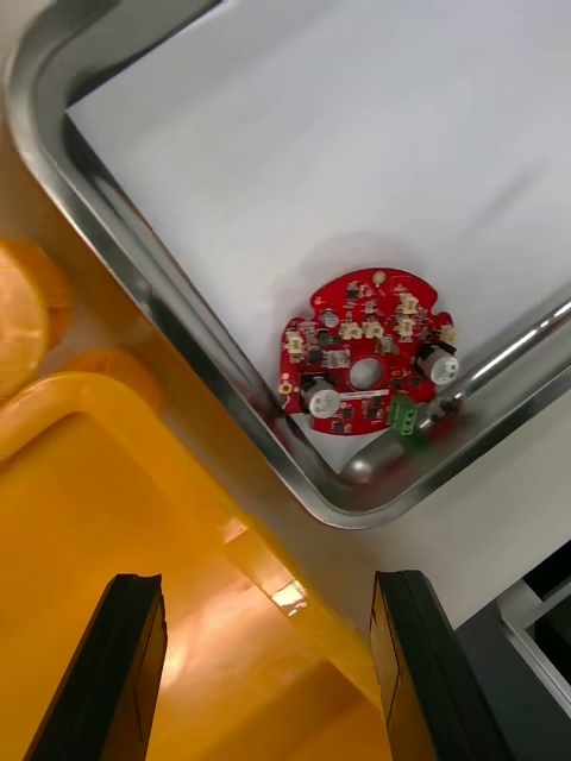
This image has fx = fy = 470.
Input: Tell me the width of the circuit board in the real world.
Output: 3.4 inches
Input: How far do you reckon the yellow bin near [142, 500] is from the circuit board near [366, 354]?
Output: 5.4 inches
